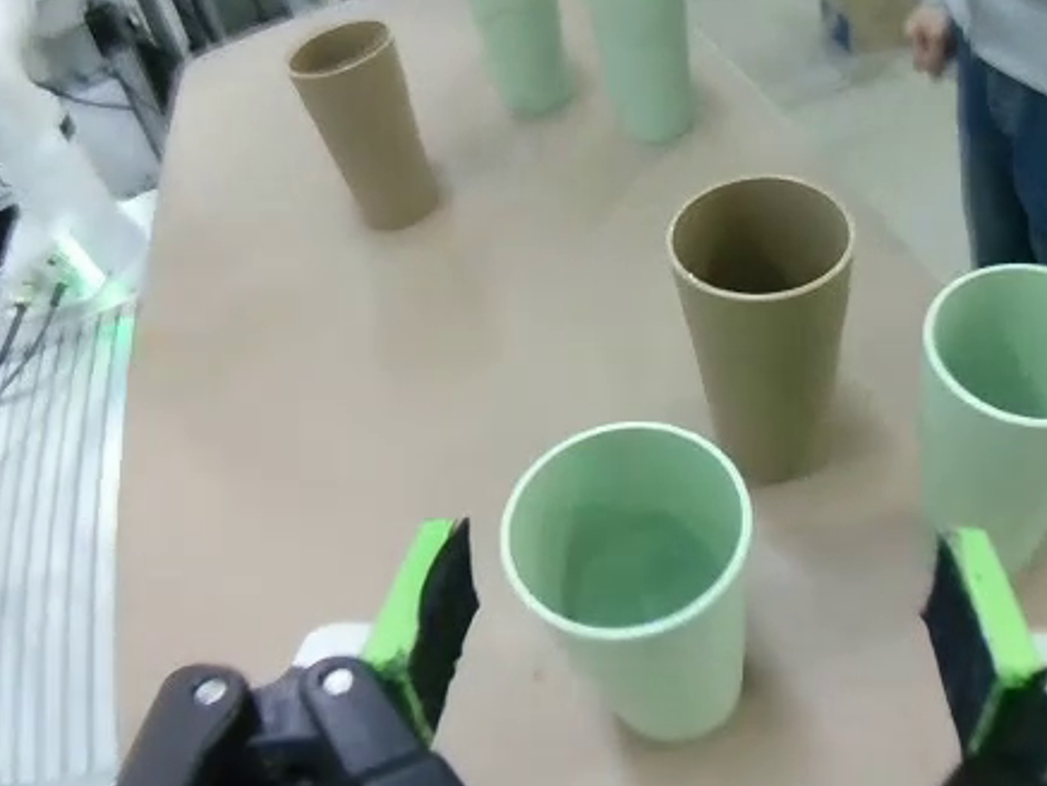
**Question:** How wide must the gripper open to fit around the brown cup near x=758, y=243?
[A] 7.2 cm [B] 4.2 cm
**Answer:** [A] 7.2 cm

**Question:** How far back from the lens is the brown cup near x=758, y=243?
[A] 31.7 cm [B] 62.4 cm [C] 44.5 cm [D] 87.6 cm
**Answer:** [C] 44.5 cm

